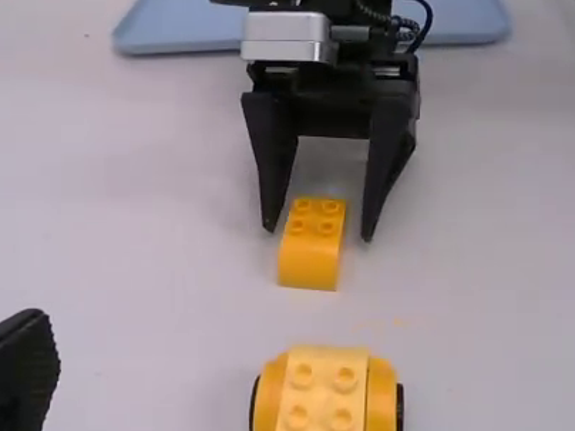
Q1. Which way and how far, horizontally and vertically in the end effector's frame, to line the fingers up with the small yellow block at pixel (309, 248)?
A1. left 0.008m, then down 0.110m

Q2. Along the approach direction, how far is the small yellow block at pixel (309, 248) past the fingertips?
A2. 0.168m

